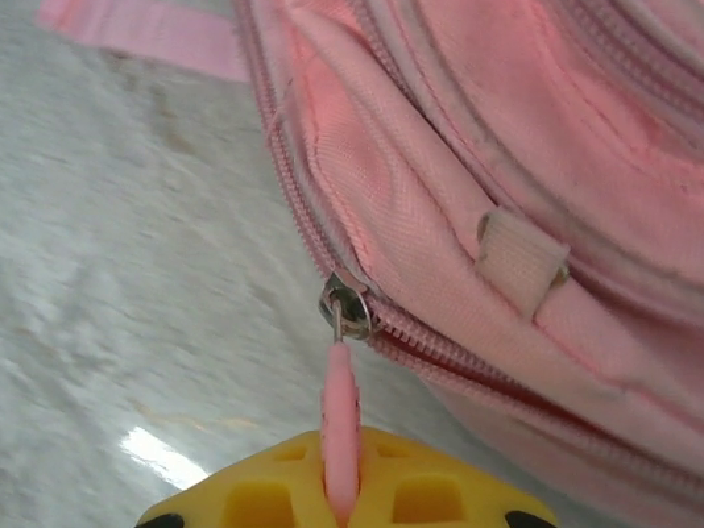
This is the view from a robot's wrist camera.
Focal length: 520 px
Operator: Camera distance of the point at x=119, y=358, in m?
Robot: approx. 0.187 meters
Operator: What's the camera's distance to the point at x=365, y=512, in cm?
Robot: approx. 6.4 centimeters
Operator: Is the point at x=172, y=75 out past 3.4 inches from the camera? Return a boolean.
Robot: true
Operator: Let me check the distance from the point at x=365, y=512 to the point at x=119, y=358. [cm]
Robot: approx. 15.1 centimeters
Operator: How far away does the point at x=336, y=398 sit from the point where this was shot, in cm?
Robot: approx. 7.8 centimeters
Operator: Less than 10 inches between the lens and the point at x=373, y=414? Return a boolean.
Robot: true
